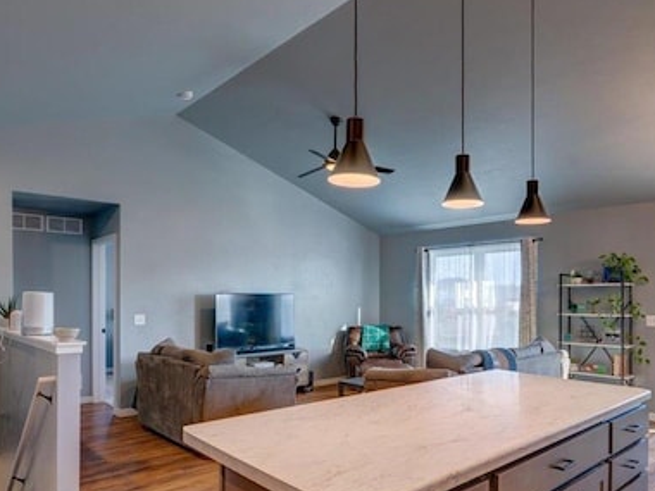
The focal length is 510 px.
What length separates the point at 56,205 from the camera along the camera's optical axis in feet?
21.0

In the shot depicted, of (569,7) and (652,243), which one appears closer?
(569,7)

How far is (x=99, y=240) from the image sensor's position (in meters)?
6.90

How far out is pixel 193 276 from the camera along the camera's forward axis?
671 centimetres

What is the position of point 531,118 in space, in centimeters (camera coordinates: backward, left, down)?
(-446, -183, -112)

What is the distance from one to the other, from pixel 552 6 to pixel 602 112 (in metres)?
1.27

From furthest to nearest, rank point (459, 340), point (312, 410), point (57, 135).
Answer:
point (459, 340) > point (57, 135) > point (312, 410)

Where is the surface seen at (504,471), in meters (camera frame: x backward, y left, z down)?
(-1.46, -0.54, 0.70)

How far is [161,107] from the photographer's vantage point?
5.91 m

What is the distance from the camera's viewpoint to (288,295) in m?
7.31

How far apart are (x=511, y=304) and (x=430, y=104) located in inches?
131

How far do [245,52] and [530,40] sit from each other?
222 cm

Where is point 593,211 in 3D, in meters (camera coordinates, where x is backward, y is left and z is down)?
(-5.96, -3.26, -0.41)

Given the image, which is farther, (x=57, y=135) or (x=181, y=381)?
(x=57, y=135)

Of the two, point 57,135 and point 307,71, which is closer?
point 307,71

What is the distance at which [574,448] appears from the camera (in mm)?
1776

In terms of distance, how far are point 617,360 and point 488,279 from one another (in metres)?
2.13

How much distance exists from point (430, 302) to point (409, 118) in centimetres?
356

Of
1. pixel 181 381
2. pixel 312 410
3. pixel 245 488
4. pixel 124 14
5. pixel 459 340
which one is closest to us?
pixel 245 488

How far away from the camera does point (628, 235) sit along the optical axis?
18.5ft

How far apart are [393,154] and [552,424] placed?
14.7ft

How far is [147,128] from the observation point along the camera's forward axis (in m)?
6.47

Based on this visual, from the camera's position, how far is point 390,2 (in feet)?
12.5
